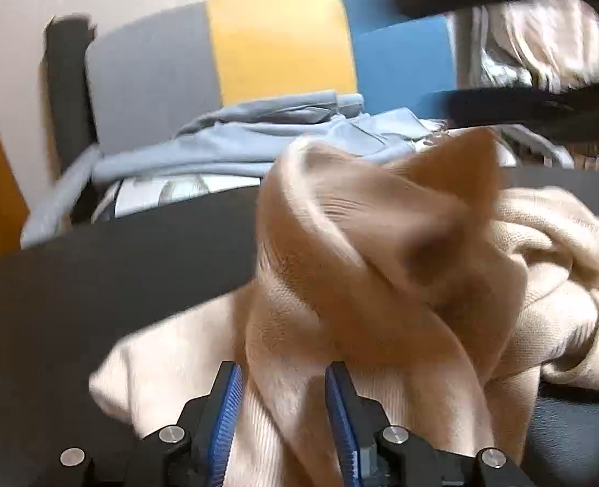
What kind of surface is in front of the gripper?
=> It is a dark, smooth surface with fabric lying on it.
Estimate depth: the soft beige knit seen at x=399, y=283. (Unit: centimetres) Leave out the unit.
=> 12.1
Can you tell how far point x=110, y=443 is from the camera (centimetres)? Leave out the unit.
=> 15.5
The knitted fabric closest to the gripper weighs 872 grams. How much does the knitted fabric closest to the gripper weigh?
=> It weighs 872 grams.
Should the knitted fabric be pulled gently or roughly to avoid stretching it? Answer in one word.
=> Gently
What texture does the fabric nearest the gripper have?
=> It has a fine, ribbed knit texture.
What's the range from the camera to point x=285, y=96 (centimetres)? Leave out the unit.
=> 76.4
